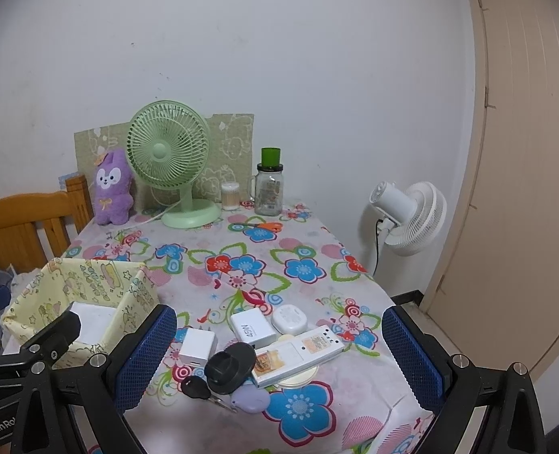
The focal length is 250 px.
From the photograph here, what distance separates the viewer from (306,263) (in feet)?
1.620

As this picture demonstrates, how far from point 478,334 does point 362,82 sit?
1.309m

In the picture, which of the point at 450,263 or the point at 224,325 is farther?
the point at 450,263

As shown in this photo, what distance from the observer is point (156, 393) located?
218 millimetres

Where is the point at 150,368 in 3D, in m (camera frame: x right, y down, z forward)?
(-0.050, 0.054, 0.075)

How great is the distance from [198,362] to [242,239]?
0.341 metres

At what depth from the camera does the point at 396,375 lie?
0.833 ft

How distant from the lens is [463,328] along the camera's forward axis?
99.6 centimetres

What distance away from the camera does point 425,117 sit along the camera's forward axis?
0.831 meters

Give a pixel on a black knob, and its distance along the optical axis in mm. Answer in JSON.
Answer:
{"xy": [230, 362], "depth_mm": 241}

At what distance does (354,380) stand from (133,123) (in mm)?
639

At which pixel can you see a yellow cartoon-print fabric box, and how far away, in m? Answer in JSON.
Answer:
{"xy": [92, 279], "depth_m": 0.293}

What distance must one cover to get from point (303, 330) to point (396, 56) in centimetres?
95.6

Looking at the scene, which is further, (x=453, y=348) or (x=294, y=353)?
(x=453, y=348)

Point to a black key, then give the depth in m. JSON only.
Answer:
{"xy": [195, 388], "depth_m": 0.233}

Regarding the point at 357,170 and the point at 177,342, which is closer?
the point at 177,342

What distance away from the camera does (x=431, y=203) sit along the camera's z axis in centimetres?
70.0

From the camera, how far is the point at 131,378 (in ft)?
0.203

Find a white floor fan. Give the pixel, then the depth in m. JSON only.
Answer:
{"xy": [409, 213], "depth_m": 0.764}

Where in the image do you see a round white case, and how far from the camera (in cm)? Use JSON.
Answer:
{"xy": [289, 319], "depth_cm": 33.1}

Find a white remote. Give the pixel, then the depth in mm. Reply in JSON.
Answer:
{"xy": [301, 353], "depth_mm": 266}

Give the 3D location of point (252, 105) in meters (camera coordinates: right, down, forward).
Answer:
(-0.081, -0.370, 0.683)

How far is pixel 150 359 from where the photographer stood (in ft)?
0.251
